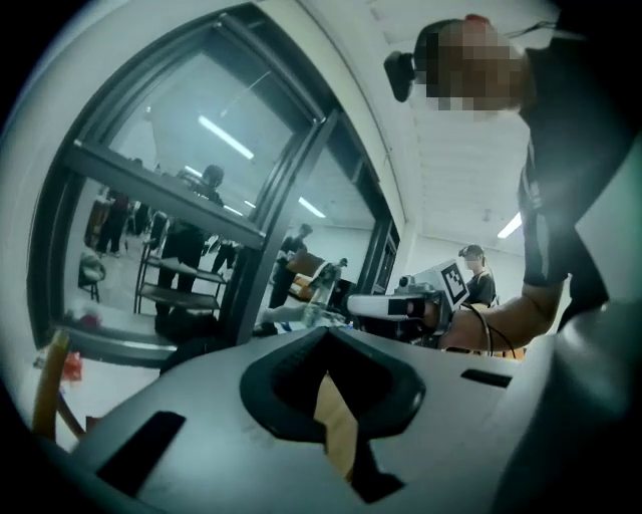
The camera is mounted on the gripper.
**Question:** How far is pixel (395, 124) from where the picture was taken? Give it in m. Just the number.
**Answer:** 1.155

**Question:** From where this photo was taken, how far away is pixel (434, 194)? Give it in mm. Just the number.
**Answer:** 2202

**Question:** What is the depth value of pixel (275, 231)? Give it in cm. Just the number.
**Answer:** 67.3

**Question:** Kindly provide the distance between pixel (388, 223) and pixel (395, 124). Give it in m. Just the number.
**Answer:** 1.309

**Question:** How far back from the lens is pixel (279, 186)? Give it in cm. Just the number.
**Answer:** 68.3

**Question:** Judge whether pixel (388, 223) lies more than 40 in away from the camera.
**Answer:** Yes.

